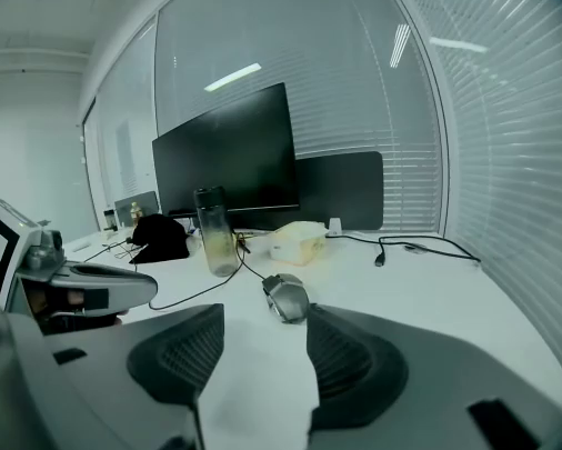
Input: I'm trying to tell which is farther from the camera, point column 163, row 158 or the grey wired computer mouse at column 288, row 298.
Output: point column 163, row 158
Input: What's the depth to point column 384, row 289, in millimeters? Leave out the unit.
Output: 267
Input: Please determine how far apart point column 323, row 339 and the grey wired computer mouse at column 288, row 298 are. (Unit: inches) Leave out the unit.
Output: 6.4
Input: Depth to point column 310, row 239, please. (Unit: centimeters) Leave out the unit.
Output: 36.1
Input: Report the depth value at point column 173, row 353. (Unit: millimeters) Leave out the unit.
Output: 46
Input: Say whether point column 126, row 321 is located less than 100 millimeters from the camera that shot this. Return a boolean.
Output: false
